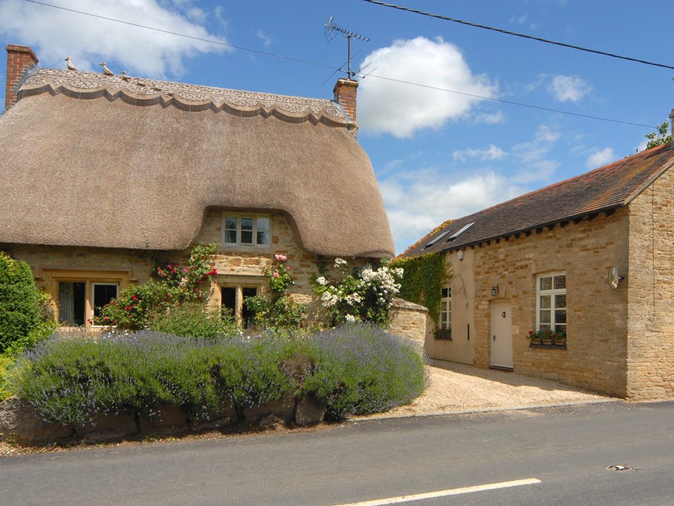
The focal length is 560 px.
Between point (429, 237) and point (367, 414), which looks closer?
point (367, 414)

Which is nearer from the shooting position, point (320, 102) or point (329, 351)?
point (329, 351)

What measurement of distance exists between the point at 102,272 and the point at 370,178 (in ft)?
19.9

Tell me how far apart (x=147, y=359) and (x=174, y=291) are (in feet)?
12.7

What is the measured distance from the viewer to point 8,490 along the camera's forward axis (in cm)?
525

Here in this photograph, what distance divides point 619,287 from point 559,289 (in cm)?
181

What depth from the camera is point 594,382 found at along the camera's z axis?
35.6 feet

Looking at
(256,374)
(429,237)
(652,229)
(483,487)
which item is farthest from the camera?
(429,237)

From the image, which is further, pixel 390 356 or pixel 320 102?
pixel 320 102

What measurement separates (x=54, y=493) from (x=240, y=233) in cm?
720

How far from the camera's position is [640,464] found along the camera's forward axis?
576 centimetres

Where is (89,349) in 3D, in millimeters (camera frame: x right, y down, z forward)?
(-3108, 1222, 7145)

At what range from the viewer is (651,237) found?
414 inches

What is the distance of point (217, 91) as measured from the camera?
14.8m

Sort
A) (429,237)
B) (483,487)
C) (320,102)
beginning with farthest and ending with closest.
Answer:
1. (429,237)
2. (320,102)
3. (483,487)

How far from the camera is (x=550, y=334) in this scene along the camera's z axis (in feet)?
39.7

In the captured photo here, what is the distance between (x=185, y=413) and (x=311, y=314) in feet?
15.7

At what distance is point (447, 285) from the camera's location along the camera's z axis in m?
17.2

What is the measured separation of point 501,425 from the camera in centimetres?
788

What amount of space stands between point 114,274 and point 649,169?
11043 millimetres

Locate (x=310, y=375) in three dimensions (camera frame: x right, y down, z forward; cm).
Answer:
(-37, 170, 774)

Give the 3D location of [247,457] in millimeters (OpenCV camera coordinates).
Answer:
(-990, 2270, 6185)

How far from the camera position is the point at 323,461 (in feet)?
19.7
